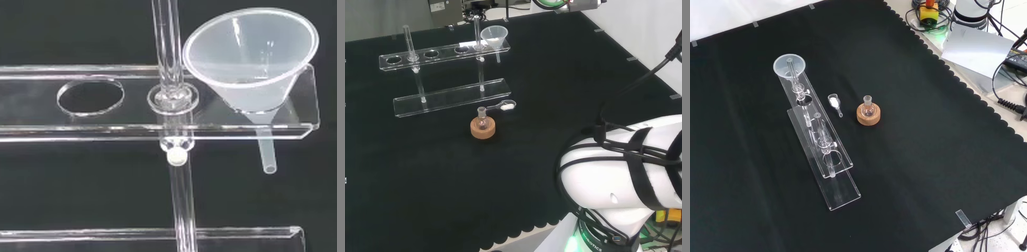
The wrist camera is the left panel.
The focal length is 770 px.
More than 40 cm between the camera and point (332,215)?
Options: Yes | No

Yes

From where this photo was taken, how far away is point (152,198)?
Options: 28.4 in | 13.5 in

28.4 in

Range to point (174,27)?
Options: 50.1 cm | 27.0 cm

50.1 cm

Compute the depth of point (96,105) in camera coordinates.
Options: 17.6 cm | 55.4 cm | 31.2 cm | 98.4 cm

55.4 cm

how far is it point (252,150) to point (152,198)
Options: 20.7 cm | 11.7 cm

11.7 cm

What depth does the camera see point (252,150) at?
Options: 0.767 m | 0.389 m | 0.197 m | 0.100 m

0.767 m

